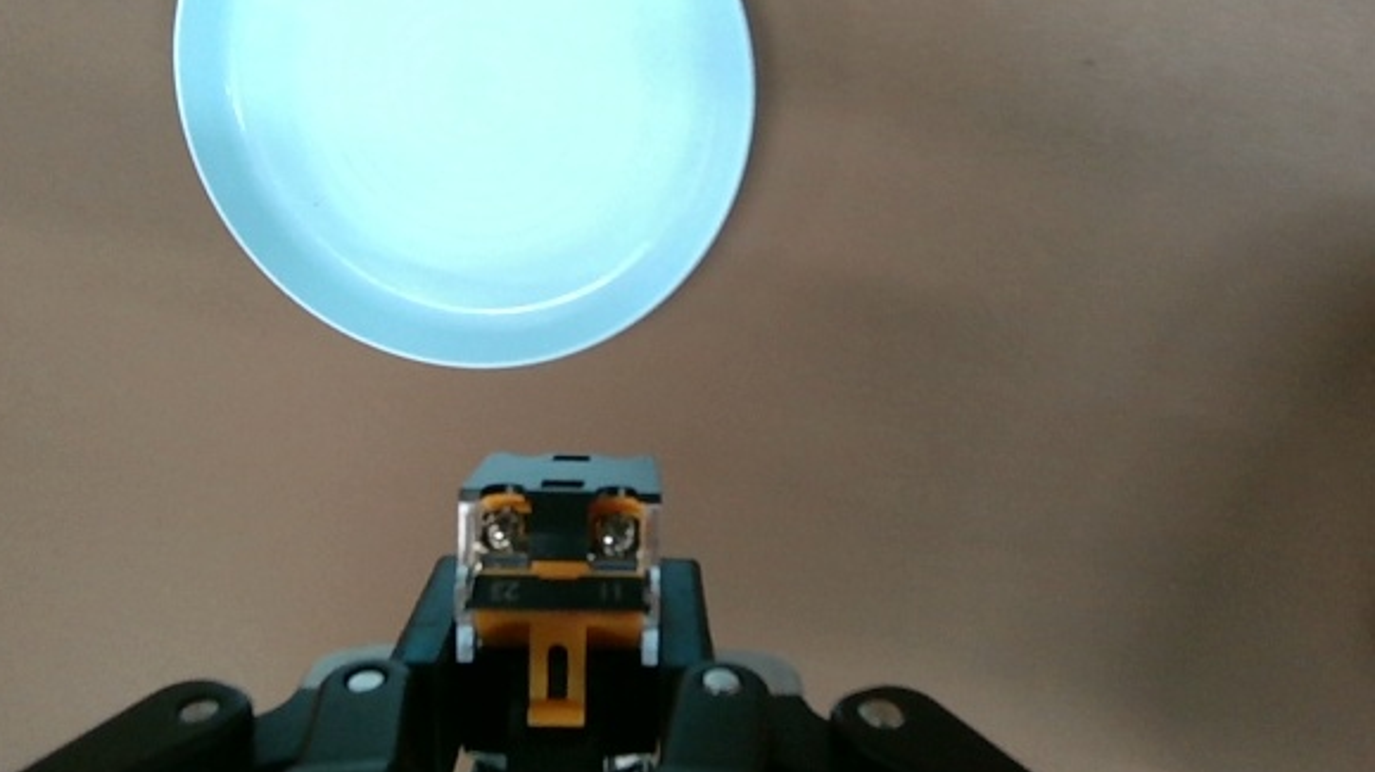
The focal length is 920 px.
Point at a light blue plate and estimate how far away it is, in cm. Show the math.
Position in the image: (464, 48)
Opposite edges: (176, 72), (751, 72)
Apparent size = 751 − 176 = 575 px
Physical size ≈ 18.4 cm
Depth = focal length × physical size / apparent size = 920 × 18.4 / 575 = 29.4 cm
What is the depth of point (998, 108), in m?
0.30
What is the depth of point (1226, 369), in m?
0.33
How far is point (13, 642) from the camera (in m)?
0.41
